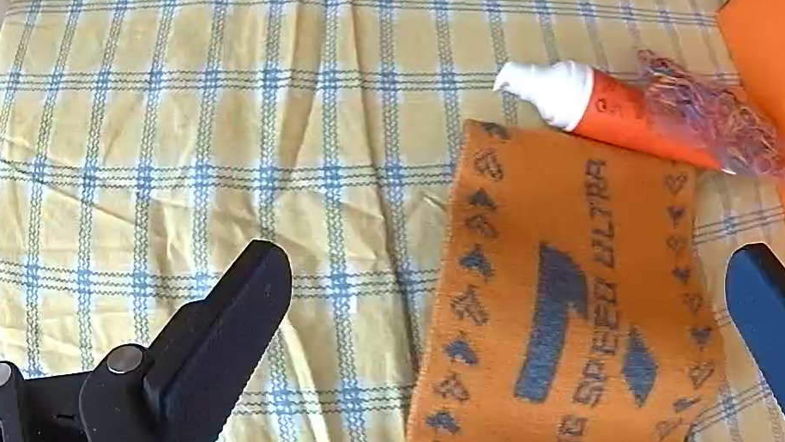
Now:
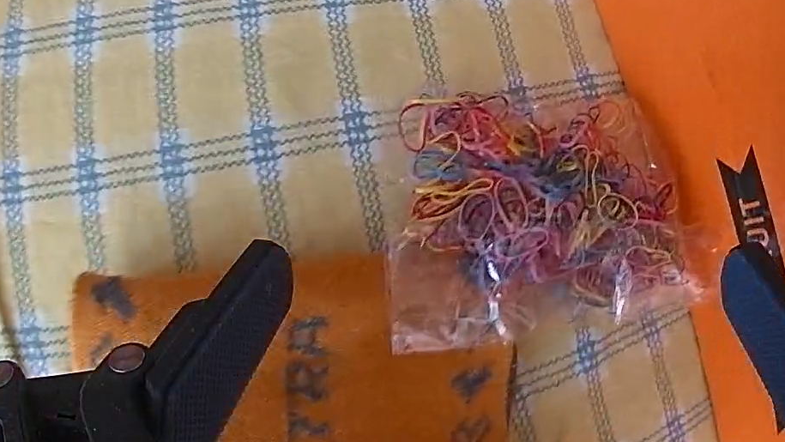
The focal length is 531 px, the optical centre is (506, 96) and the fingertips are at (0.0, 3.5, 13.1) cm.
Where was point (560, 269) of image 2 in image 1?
[719, 140]
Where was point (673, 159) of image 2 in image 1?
[773, 121]
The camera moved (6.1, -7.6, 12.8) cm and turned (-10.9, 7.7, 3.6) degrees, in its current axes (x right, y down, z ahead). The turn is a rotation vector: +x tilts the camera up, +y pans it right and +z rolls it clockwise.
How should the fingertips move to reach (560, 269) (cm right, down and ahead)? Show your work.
In image 1: (719, 140)
Lens distortion: small
Without the rotation = (719, 140) rotated by (10.9, -7.7, -3.6) degrees = (640, 28)
Parallax in y = 28 − 269 = -241 px
Pixels from centre = 28 − 96 = -68 px
Depth = (focal length × move down − pixels from centre × move ahead) ÷ parallax = (531 × (-7.6) − (-68) × 12.8) ÷ (-241) = (-4035.6 − (-870.4)) ÷ (-241) = -3165.2 ÷ (-241) = 13.1 cm
Right of the camera ≈ 1.4 cm
Down from the camera ≈ 4.5 cm
From the fingertips = (right, down, depth) − fingertips = (1.4, 4.5, 13.1) − (0.0, 3.5, 13.1) = (1.4, 1.0, 0.0) cm
Between the fingers? maybe
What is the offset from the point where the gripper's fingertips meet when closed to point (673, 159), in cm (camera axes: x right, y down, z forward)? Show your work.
In image 1: (773, 121)
Lens distortion: significant, but it mostly cancels in the depth
Without the rotation = (773, 121) rotated by (10.9, -7.7, -3.6) degrees = (689, 7)
Parallax in y = 7 − 159 = -152 px
Pixels from centre = 7 − 96 = -89 px
Depth = (focal length × move down − pixels from centre × move ahead) ÷ parallax = (531 × (-7.6) − (-89) × 12.8) ÷ (-152) = (-4035.6 − (-1139.2)) ÷ (-152) = -2896.4 ÷ (-152) = 19.1 cm
Right of the camera ≈ 6.3 cm
Down from the camera ≈ 2.3 cm
From the fingertips = (right, down, depth) − fingertips = (6.3, 2.3, 19.1) − (0.0, 3.5, 13.1) = (6.3, -1.2, 6.0) cm
Between the fingers? no
